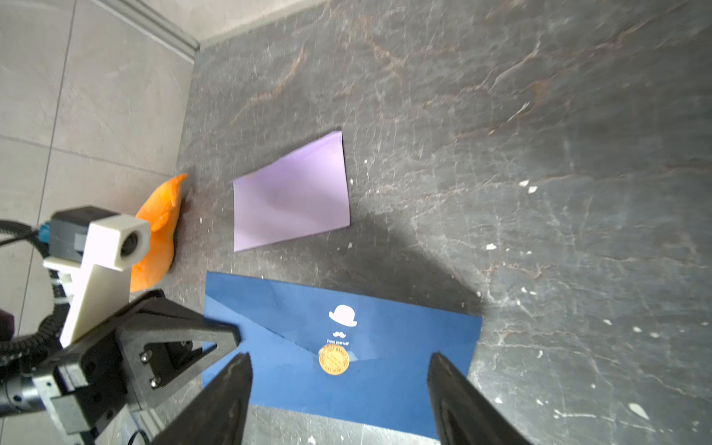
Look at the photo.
For the fingertips to be even with the purple sheet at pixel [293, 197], the arm must advance 0.25 m.
The gap from the gripper tips to the envelope at pixel [290, 319] is around 0.11 m.
Compared with the fingertips, the purple sheet sits off to the side by 0.07 m to the left.
The remaining forward travel before the fingers are even with the round gold seal is 0.07 m.
